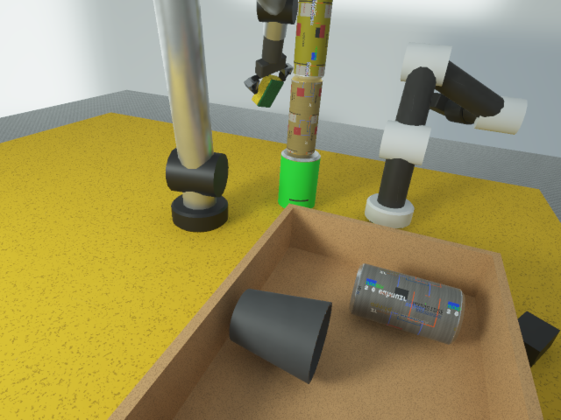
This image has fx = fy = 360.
From the camera, how far is the cup at 282,330? Give it in mm.
about 347 mm
From the camera, how far is the sponge at 267,91? Give it in mm.
about 1009 mm
From the camera, how far is the spot at 192,148? Give it in mm.
about 553 mm
From the camera, how far is the can at 408,303? Give it in mm.
about 413 mm
From the camera, how far is the spot at 327,411? Give it in mm.
about 350 mm
From the camera, how far is the spot at 552,226? Give it in mm.
about 718 mm
